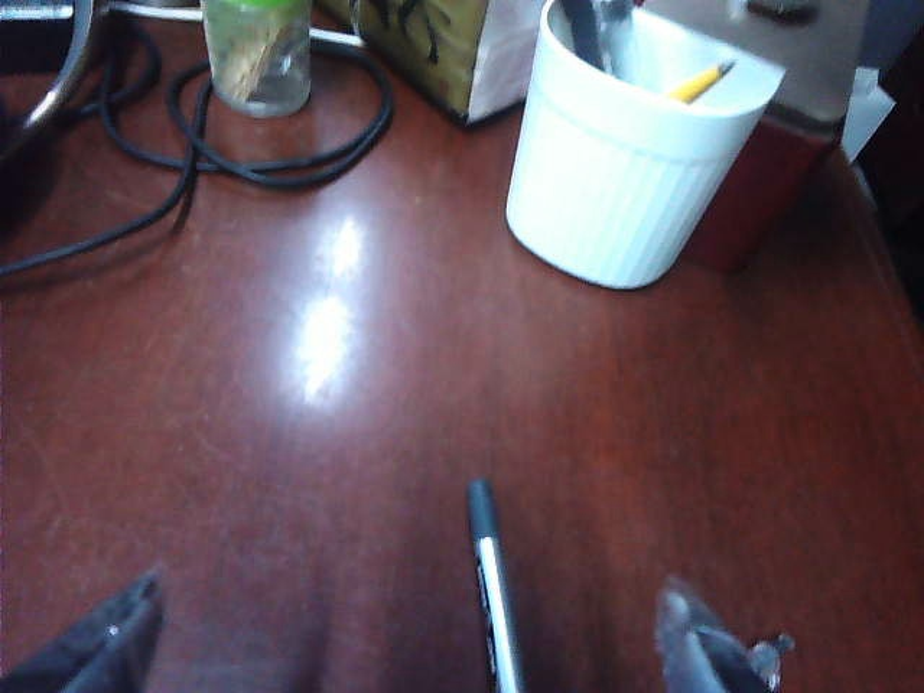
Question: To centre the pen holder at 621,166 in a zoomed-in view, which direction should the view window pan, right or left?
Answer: right

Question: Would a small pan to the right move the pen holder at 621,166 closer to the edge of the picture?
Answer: no

